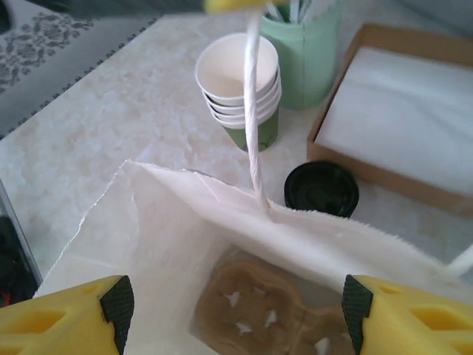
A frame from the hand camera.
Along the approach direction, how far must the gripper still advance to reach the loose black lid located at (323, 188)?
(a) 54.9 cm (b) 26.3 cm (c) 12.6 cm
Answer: b
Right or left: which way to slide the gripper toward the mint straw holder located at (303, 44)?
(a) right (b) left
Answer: a
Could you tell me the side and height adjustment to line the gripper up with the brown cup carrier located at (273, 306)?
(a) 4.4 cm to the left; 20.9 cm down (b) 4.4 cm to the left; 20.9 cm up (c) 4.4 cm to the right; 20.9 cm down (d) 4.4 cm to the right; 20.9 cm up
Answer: c
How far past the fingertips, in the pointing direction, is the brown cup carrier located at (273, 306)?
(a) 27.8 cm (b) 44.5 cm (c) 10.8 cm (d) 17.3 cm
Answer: d
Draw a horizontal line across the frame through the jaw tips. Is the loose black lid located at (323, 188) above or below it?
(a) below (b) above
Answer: b
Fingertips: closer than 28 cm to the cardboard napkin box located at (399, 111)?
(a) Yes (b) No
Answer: b
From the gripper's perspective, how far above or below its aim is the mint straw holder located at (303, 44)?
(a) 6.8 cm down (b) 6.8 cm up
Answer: b
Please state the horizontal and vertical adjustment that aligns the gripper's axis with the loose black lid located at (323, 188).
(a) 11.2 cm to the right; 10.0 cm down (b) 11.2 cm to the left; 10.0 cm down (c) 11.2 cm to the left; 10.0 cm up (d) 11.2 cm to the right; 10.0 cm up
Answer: a
